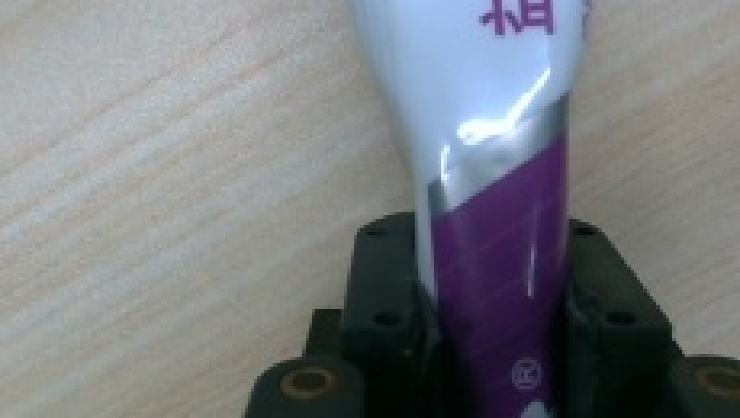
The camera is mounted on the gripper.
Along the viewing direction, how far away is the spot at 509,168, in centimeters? 6.4 cm.
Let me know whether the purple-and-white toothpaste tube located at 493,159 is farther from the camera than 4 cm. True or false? True.
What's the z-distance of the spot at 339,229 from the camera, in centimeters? 10.9 cm.
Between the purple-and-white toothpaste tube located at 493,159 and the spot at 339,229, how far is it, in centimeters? 4.9 cm.
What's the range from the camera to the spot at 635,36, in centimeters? 10.4 cm.
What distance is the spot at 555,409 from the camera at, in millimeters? 75 mm.
